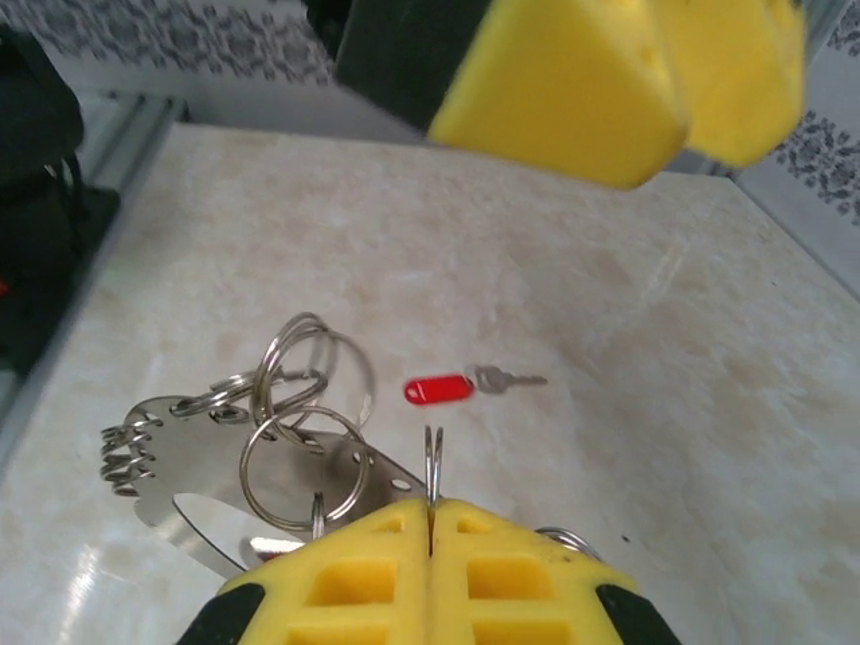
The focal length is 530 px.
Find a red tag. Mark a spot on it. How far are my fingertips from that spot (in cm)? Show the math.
Where the fingertips would meet: at (433, 527), depth ≈ 9.3 cm
Red tag: at (446, 389), depth ≈ 36.1 cm
Ahead = object depth - fingertip depth = 36.1 - 9.3 = 26.8 cm
Right of the fingertips ≈ 1.1 cm
Down from the fingertips ≈ 0.6 cm
Total distance = sqrt(ahead^2 + right^2 + down^2) = sqrt(26.8^2 + 1.1^2 + 0.6^2) = 26.8 cm
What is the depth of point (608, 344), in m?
0.426
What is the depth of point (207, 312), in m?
0.378
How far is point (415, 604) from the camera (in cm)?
6.0
